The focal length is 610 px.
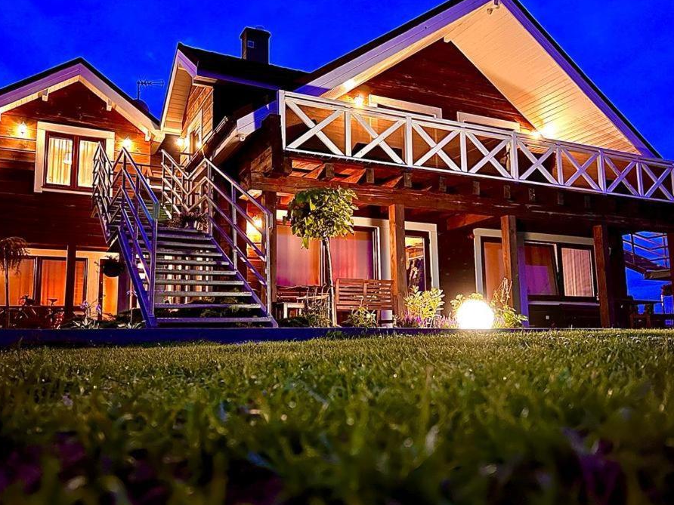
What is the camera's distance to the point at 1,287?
15931mm

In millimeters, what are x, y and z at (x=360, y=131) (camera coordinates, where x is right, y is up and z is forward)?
(517, 2730, 13720)

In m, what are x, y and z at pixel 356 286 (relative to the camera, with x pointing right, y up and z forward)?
(0.37, -0.66, 11.84)

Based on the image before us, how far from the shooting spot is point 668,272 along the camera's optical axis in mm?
23913

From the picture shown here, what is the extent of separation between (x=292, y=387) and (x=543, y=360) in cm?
161

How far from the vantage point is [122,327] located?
9.15 metres

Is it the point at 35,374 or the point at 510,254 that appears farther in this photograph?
the point at 510,254

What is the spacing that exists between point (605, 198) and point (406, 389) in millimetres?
13631

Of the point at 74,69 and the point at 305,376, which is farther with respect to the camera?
the point at 74,69

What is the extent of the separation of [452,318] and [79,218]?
31.1 feet

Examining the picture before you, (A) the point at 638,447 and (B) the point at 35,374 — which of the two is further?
(B) the point at 35,374

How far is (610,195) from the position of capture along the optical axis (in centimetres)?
1383

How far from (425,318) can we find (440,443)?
10.6m

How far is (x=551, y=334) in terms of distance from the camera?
6.56 metres

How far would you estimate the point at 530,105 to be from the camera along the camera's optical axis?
16.2 metres

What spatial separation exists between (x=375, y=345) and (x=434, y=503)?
159 inches

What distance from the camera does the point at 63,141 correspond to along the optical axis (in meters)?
15.3

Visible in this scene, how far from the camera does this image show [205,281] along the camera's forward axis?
9.43 metres

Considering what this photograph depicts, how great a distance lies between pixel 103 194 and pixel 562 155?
11086 mm

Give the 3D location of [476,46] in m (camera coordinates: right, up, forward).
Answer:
(3.45, 5.11, 15.14)

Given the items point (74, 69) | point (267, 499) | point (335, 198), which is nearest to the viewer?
point (267, 499)

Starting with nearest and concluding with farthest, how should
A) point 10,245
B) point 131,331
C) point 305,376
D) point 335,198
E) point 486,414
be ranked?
point 486,414
point 305,376
point 131,331
point 335,198
point 10,245

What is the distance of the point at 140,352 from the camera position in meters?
4.91
